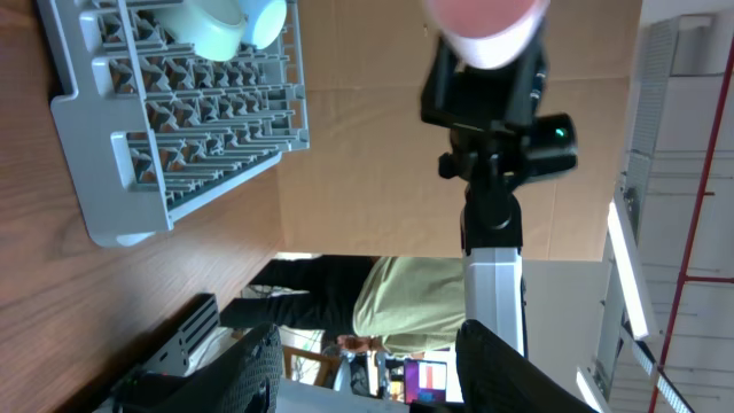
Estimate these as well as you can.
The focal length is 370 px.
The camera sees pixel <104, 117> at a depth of 0.37 m.
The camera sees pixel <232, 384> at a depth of 0.06 m.
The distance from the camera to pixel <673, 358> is 3.17 m.
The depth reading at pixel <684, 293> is 2.99 m.
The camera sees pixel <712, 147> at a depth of 2.63 m.
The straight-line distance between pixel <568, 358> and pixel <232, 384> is 4.40 m.
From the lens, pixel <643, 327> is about 2.97 m away.
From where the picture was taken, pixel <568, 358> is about 3.69 m away.
